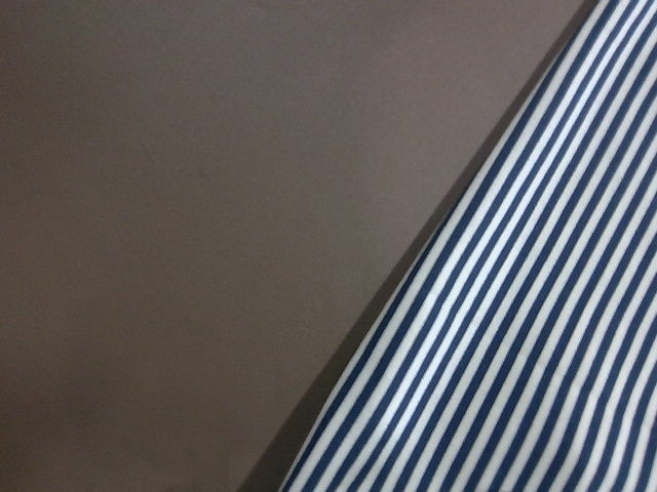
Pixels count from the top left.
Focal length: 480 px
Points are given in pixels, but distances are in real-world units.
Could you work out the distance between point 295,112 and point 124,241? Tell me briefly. About 75 mm, straight-line.
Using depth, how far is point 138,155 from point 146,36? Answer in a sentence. They're about 45 mm apart.
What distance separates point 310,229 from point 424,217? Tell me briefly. Best guess: 40 mm.
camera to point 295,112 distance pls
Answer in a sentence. It's about 170 mm away.
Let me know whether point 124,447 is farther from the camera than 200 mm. No
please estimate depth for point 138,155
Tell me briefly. Estimated at 168 mm.
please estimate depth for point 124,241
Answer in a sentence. It's roughly 165 mm from the lens.
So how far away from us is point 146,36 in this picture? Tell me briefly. Looks like 173 mm.
